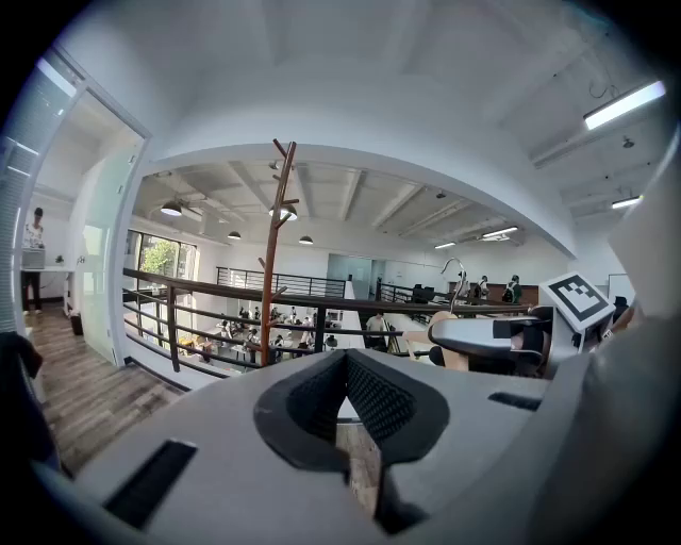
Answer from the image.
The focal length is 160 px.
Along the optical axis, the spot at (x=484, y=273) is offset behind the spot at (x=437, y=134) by 4.14 meters.
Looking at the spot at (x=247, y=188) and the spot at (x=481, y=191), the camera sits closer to the spot at (x=481, y=191).
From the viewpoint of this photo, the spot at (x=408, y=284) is 7.14 meters away.
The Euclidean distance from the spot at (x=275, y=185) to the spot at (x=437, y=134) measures 4.37 meters.
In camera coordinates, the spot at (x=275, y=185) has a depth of 4.20 meters.
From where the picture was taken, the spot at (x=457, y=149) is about 1.23 meters away.
